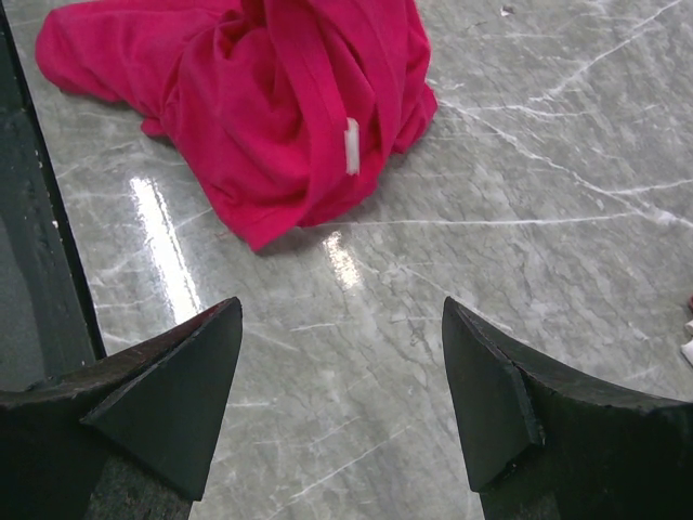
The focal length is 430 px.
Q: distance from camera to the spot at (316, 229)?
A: 0.324 m.
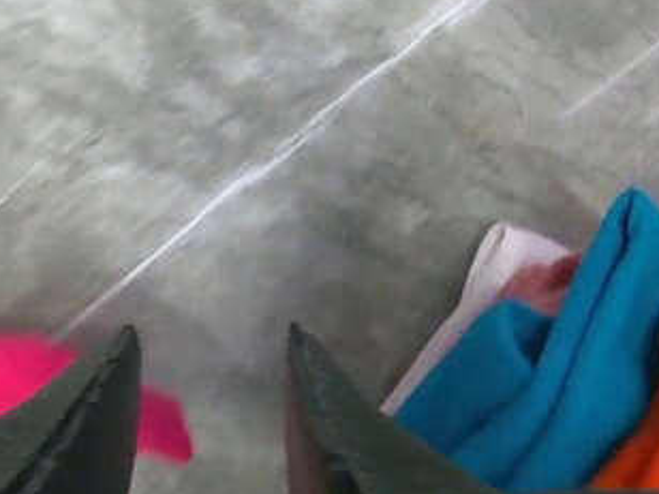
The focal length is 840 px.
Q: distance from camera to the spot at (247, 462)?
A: 0.216 m.
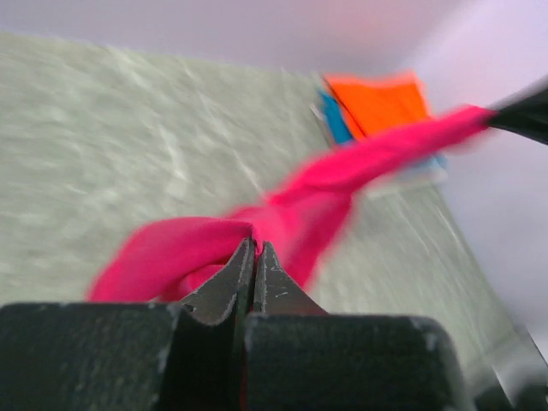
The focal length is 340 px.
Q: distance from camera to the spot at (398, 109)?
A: 0.735 m.
